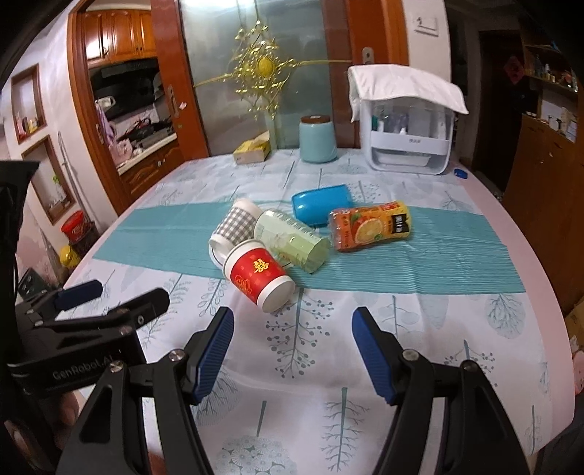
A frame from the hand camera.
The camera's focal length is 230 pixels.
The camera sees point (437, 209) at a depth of 41 cm.
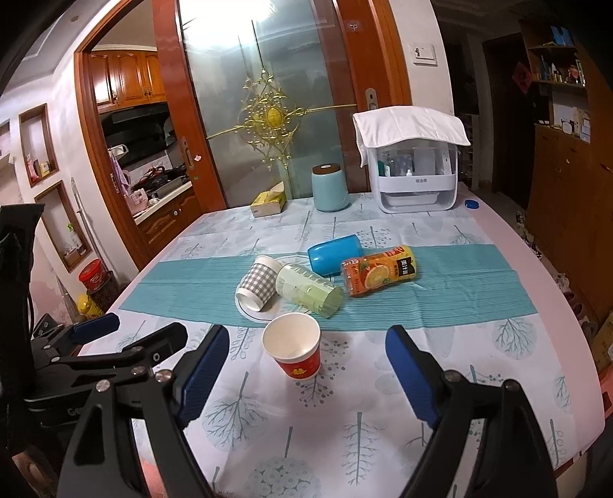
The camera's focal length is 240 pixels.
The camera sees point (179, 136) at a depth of 80 cm.
